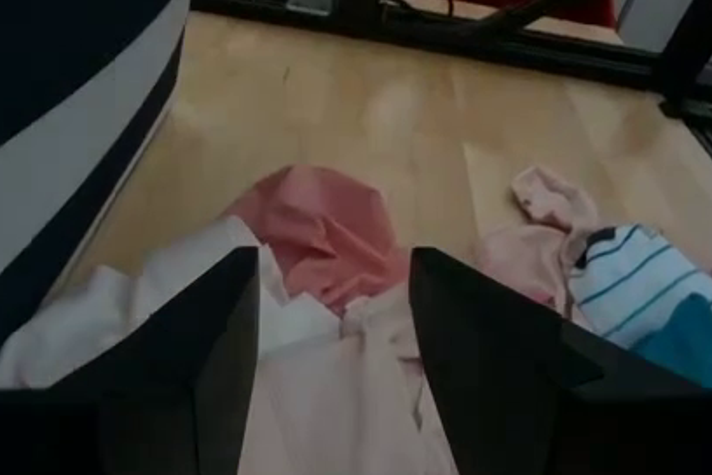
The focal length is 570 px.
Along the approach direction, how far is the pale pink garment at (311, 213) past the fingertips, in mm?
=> approximately 239 millimeters
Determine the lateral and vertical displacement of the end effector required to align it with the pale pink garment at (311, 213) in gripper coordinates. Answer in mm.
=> right by 5 millimeters; down by 92 millimeters
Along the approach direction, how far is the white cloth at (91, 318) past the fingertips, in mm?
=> approximately 145 millimeters
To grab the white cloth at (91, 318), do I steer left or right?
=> left
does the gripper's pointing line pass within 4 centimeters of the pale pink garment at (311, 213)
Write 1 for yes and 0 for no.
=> 0
